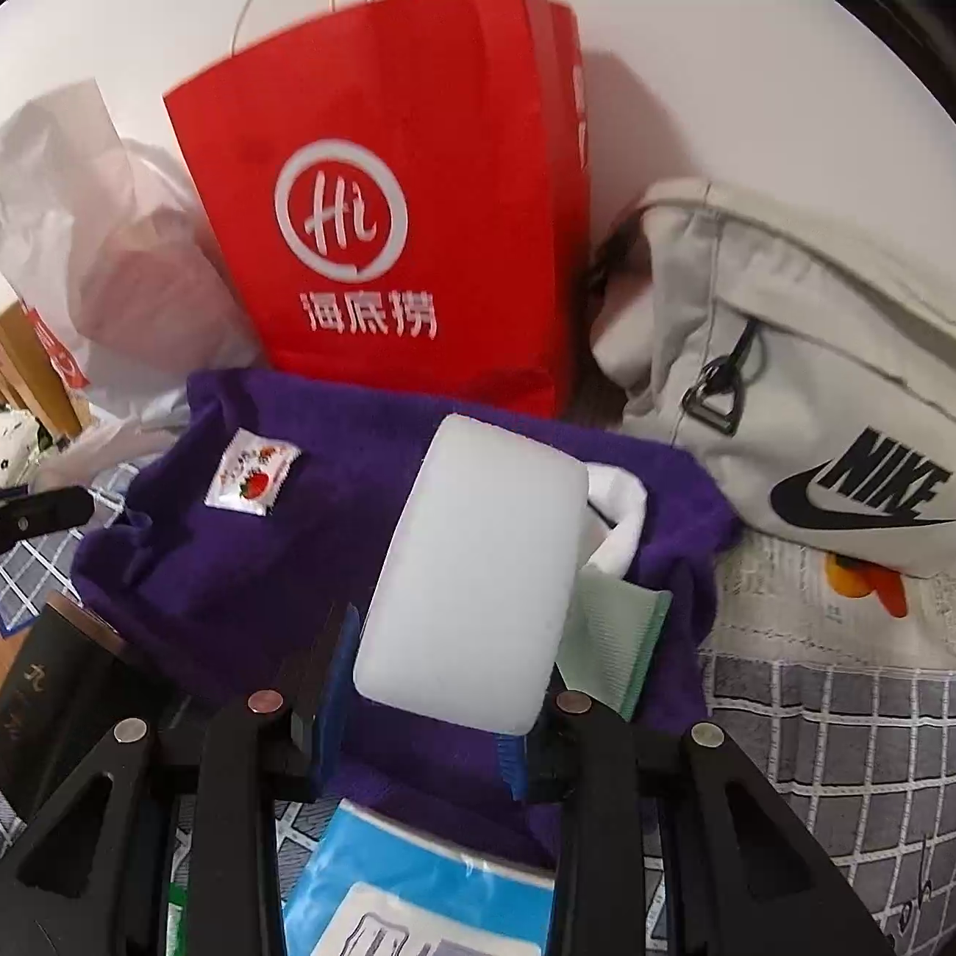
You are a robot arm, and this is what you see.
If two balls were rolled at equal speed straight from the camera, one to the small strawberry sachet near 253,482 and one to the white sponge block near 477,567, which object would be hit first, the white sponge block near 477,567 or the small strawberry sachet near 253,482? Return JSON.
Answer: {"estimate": "the white sponge block"}
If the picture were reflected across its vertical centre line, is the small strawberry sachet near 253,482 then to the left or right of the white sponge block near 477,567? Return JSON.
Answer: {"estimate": "right"}
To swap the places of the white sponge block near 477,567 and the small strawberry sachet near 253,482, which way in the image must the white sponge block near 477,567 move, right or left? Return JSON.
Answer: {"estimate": "left"}
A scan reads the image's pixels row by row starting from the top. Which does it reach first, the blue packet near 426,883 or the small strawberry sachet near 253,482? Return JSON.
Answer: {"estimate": "the small strawberry sachet"}
